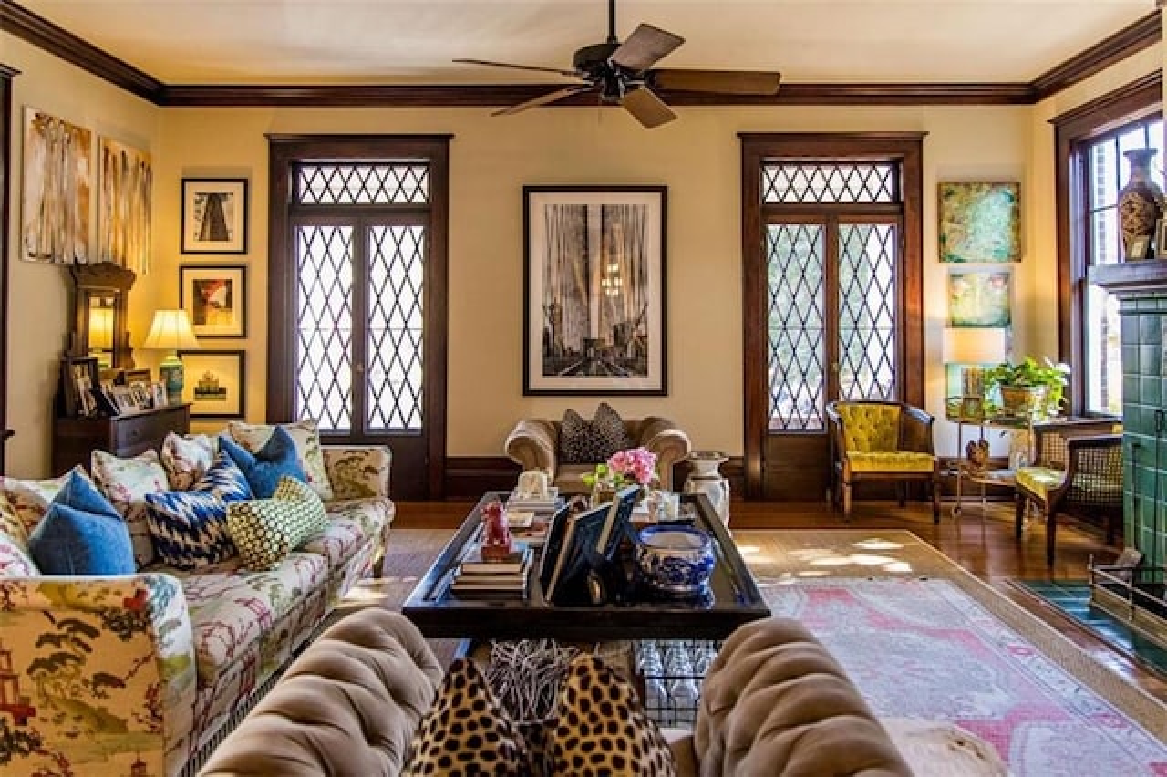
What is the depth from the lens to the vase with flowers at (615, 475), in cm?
322.5
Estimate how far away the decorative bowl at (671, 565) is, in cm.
230.9
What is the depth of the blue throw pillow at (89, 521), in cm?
219.3
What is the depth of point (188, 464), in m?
3.262
